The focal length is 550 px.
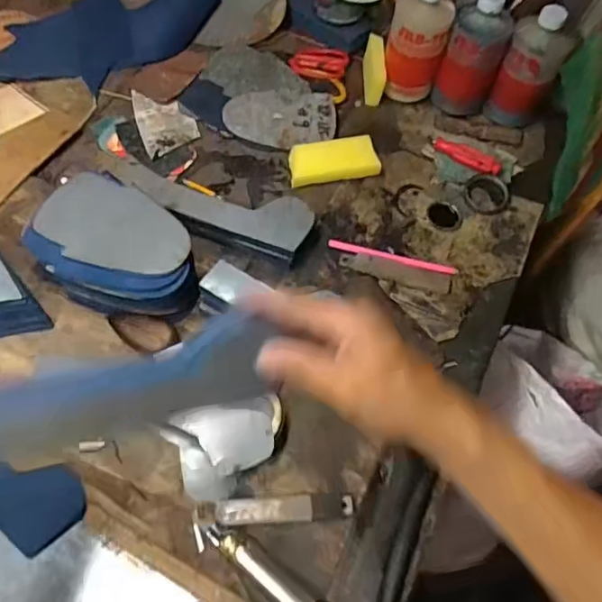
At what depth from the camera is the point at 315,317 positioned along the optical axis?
34.0cm

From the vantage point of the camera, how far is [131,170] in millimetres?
646

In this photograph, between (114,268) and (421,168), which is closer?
(114,268)

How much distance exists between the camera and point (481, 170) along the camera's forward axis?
709 millimetres

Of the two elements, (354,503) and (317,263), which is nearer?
(354,503)

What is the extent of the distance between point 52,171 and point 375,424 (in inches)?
21.49

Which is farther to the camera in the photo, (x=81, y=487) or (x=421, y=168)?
(x=421, y=168)

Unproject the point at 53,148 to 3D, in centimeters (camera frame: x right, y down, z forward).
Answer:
(-29.9, -18.4, 66.7)

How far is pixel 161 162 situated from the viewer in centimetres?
69.3

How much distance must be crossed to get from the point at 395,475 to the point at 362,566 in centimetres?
8.2

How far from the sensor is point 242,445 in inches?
19.68

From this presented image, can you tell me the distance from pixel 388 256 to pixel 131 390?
0.324 m

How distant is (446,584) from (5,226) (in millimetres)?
1140

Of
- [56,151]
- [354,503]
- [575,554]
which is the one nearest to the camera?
[575,554]

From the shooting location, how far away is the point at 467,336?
0.603m

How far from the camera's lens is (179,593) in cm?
43.2

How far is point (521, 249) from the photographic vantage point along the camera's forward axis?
2.193 ft

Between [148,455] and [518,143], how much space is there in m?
0.613

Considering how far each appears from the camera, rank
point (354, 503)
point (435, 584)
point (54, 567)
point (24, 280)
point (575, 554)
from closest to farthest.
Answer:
1. point (575, 554)
2. point (54, 567)
3. point (354, 503)
4. point (24, 280)
5. point (435, 584)

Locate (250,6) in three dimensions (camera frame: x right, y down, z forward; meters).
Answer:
(-0.072, -0.426, 0.799)

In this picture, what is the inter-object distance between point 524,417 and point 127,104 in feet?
2.196

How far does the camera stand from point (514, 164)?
0.729m

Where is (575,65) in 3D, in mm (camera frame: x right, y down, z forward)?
(322, -277, 649)
